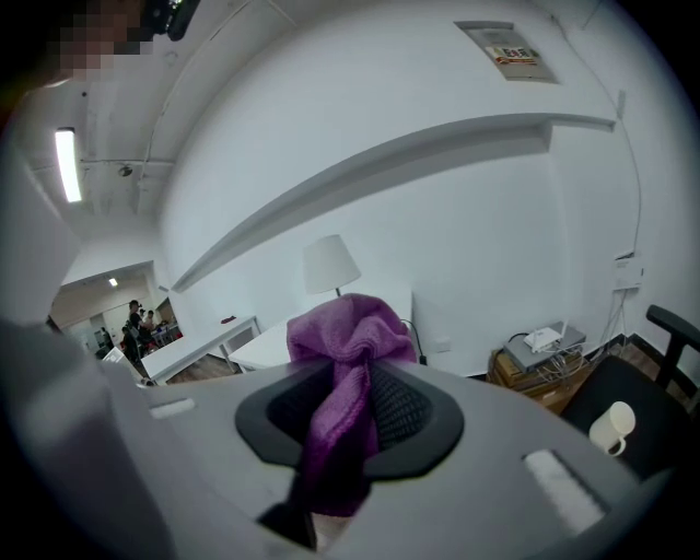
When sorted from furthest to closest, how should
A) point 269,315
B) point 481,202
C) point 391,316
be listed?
1. point 269,315
2. point 481,202
3. point 391,316

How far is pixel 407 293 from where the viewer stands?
824mm

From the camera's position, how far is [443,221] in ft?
2.272

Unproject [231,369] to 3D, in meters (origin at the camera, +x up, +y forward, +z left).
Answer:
(-1.249, 1.720, 1.614)

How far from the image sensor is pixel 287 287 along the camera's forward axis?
1.130 meters

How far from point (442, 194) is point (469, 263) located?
35.0cm

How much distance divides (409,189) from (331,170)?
385 millimetres

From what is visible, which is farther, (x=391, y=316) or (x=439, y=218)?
(x=439, y=218)

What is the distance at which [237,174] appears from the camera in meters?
0.910

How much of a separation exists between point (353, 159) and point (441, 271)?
67.6 cm

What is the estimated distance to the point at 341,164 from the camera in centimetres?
69.1

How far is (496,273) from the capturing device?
65.8 centimetres

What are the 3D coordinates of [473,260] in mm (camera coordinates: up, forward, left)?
(68, 686, -573)

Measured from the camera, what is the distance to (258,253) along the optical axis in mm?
1162

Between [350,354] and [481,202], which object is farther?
[481,202]

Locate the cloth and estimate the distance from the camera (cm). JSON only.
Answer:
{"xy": [350, 334], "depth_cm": 9.7}

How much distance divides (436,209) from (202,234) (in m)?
1.876

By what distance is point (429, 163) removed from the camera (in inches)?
25.21
